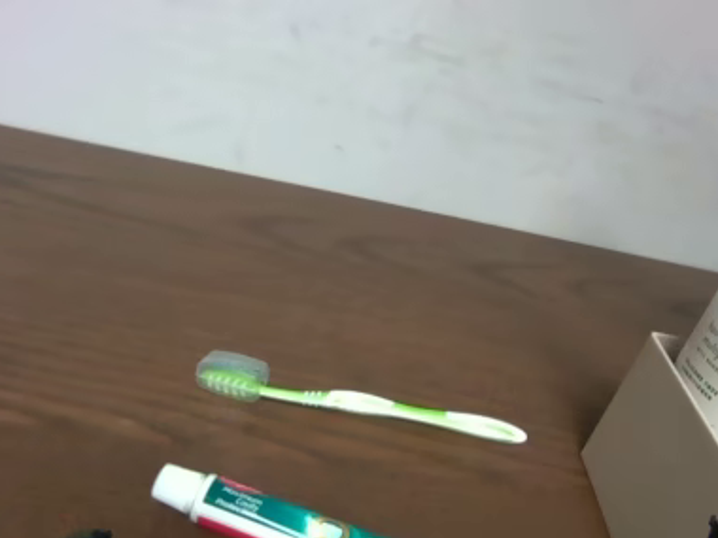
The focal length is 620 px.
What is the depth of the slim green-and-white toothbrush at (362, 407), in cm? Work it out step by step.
True span: about 18.0 cm
Endpoints: (197, 366), (505, 443)
Span in pixels = sqrt((505 - 197)^2 + (443 - 366)^2) = 317 px
Distance from the camera = focal length * true span / span in pixels = 620 * 18.0 / 317 = 35.2 cm
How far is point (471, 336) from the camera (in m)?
0.445
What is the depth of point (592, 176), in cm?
59.4
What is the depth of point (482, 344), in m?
0.439
